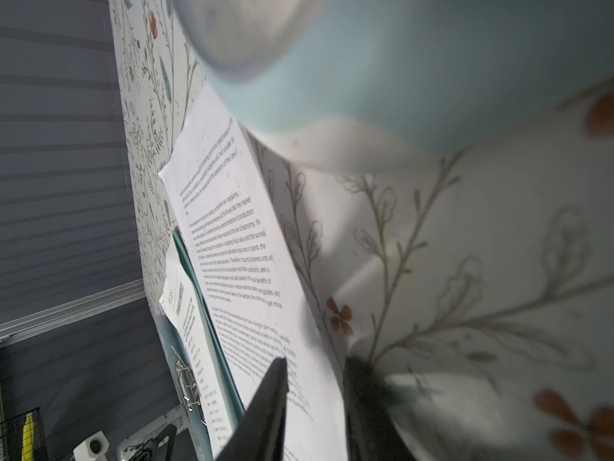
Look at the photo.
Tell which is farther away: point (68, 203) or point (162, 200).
Point (68, 203).
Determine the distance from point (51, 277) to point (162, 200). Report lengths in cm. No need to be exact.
63 cm.
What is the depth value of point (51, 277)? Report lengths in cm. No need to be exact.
69 cm.
